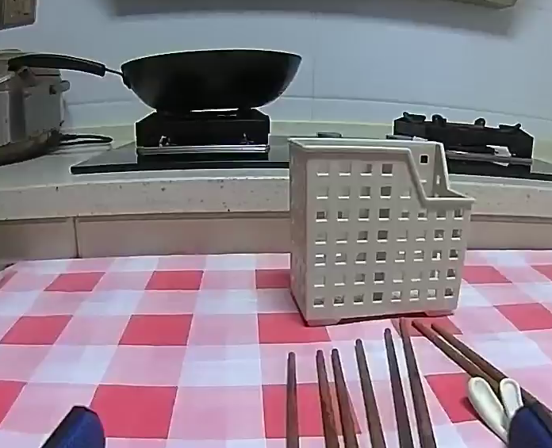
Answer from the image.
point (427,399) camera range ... 29.2 cm
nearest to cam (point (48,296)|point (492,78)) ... point (48,296)
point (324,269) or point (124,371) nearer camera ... point (124,371)
